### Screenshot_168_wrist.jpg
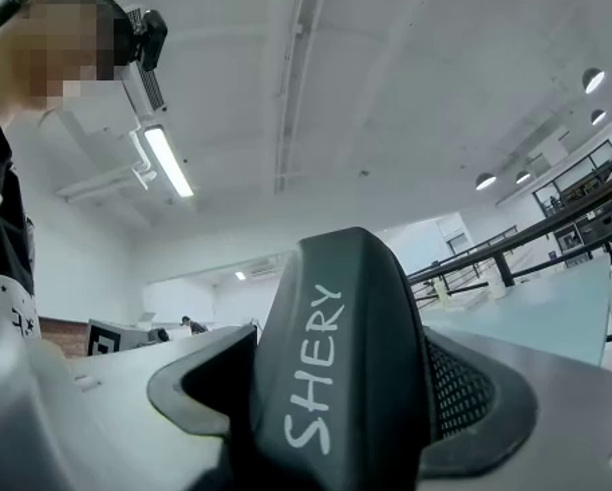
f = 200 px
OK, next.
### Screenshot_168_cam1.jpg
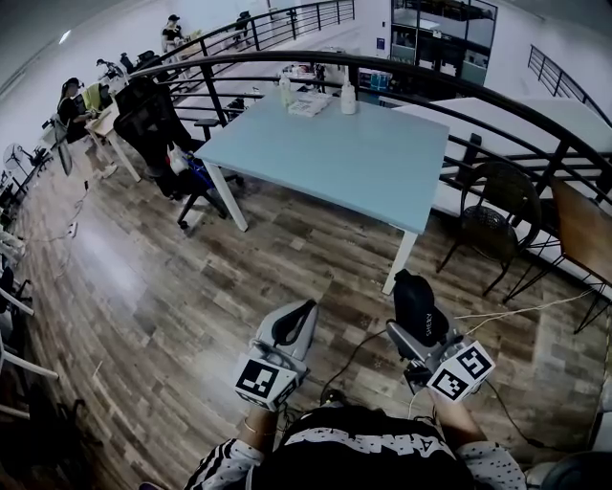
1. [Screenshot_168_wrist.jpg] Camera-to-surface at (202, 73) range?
166 centimetres
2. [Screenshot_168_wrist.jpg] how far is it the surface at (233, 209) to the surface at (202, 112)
197 centimetres
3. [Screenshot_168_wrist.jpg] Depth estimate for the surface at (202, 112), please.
210 centimetres
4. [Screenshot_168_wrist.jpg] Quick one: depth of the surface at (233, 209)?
383 centimetres
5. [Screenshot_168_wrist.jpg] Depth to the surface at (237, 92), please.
200 centimetres
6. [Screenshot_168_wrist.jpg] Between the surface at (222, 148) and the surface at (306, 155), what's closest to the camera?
the surface at (222, 148)
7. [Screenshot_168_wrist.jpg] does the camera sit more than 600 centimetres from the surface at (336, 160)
no
